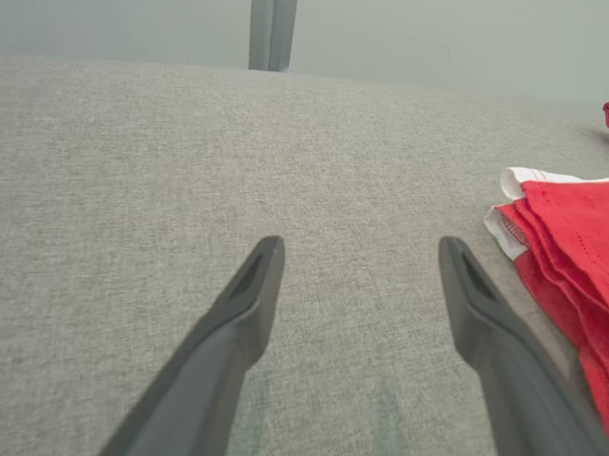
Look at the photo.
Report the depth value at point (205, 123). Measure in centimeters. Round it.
~24 centimeters
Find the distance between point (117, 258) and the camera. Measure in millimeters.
~160 millimeters
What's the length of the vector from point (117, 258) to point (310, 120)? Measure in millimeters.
~164 millimeters
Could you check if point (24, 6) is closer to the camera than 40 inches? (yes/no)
Yes
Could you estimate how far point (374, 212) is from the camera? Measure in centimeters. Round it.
~21 centimeters
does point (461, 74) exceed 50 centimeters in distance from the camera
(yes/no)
Yes
